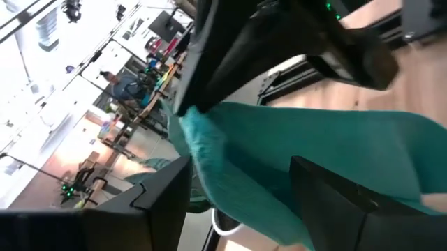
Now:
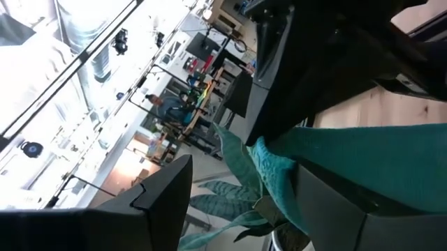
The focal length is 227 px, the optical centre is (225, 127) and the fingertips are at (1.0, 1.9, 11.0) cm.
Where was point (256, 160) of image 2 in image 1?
[187, 132]
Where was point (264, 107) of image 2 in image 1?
[196, 71]
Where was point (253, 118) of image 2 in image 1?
[185, 84]
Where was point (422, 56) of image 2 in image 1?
[350, 40]
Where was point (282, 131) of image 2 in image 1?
[215, 102]
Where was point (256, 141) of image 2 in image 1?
[188, 111]
